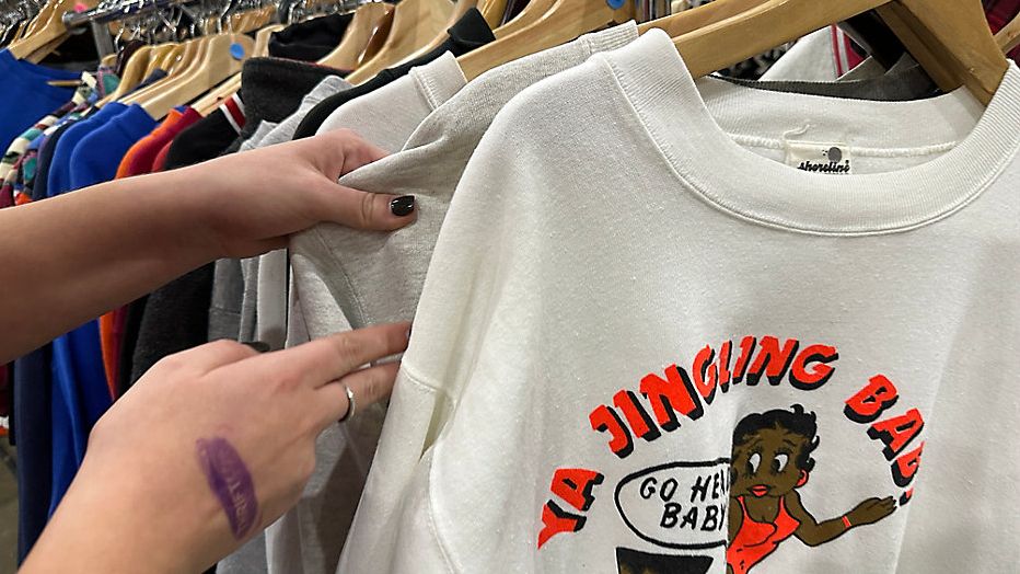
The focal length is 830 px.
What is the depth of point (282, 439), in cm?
53.6
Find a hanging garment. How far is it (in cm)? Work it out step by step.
Pixel: (454, 45)
Endpoints: (294, 133), (485, 23)
Size in the image = sqrt((485 - 294)^2 + (133 - 23)^2) = 220 px
Real size: about 19.5 cm
Distance from the camera = focal length * real size / size in the image = 830 * 19.5 / 220 = 73.6 cm
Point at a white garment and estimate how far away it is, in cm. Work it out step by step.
Pixel: (400, 103)
Endpoints: (316, 133), (461, 71)
Size in the image = sqrt((461 - 316)^2 + (133 - 71)^2) = 158 px
Real size: about 12.4 cm
Distance from the camera = focal length * real size / size in the image = 830 * 12.4 / 158 = 65.1 cm
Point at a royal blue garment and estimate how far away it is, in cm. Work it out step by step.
Pixel: (85, 341)
Endpoints: (53, 512), (108, 104)
Size in the image = sqrt((108 - 53)^2 + (512 - 104)^2) = 412 px
Real size: about 46.6 cm
Distance from the camera = focal length * real size / size in the image = 830 * 46.6 / 412 = 93.9 cm
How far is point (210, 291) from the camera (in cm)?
78.5
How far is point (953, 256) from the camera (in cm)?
60.4
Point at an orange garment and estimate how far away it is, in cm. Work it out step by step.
Pixel: (111, 318)
Endpoints: (111, 394), (172, 110)
Size in the image = sqrt((172 - 111)^2 + (394 - 110)^2) = 290 px
Real size: about 30.9 cm
Distance from the camera = focal length * real size / size in the image = 830 * 30.9 / 290 = 88.4 cm
